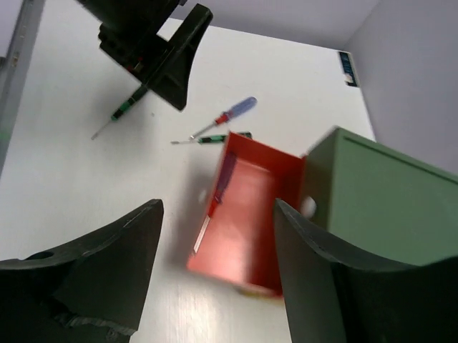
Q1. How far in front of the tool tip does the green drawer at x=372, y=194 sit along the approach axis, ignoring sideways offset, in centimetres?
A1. About 8.9 centimetres.

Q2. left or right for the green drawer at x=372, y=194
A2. Right.

